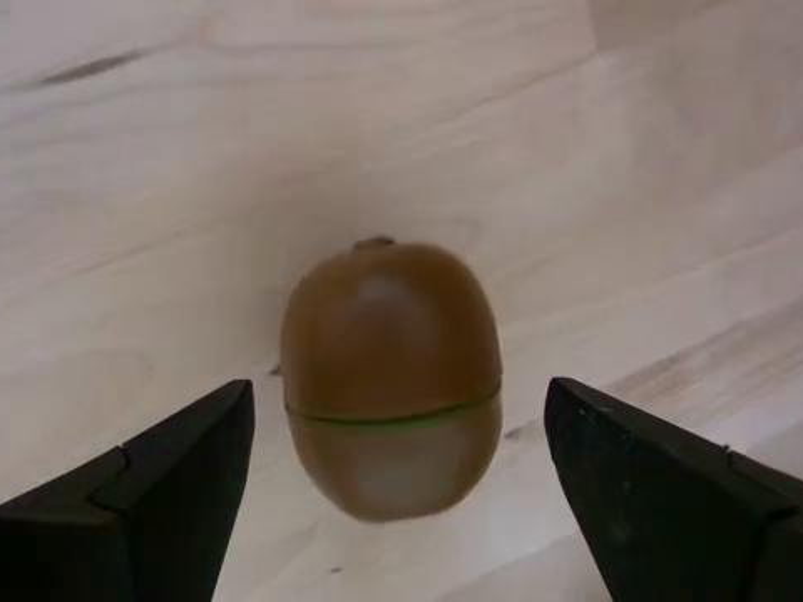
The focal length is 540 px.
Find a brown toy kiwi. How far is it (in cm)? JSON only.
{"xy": [390, 393], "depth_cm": 10.9}
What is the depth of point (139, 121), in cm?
12.9
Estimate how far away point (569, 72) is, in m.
0.142
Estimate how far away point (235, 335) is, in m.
0.146
